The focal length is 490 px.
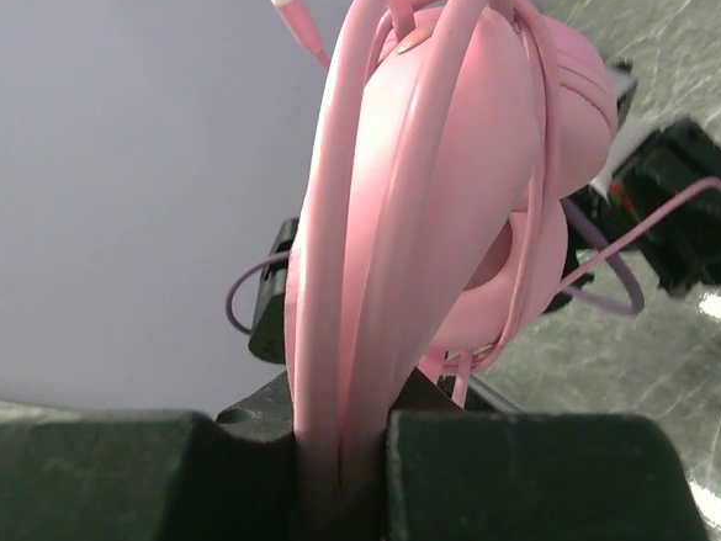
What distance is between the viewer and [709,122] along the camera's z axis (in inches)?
21.12

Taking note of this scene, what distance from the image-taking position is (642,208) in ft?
0.986

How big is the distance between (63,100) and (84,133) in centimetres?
5.1

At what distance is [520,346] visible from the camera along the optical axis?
0.693m

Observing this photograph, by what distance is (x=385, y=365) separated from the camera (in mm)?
76

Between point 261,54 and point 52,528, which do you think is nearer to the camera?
point 52,528

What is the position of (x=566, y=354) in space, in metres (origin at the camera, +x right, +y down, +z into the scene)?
(0.265, 0.108, 0.614)

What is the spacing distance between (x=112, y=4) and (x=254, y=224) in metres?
0.381

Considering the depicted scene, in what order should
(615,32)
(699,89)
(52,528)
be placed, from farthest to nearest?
(615,32)
(699,89)
(52,528)

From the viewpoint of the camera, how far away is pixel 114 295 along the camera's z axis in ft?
2.578

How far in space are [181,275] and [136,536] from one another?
0.835 meters

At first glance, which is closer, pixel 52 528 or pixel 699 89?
pixel 52 528

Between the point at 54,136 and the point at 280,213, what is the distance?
0.349 m

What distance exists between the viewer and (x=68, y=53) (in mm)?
696

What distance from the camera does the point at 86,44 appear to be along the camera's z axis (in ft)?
2.301

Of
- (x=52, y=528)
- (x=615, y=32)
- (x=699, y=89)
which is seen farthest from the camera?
(x=615, y=32)

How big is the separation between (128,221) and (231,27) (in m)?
0.345

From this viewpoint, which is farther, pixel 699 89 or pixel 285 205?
pixel 285 205

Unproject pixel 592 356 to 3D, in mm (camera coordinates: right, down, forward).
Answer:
(282, 105, 579)

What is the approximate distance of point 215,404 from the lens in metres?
0.887

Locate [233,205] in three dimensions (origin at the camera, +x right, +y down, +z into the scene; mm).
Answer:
(-213, -110, 819)

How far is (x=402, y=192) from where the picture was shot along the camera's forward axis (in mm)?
77
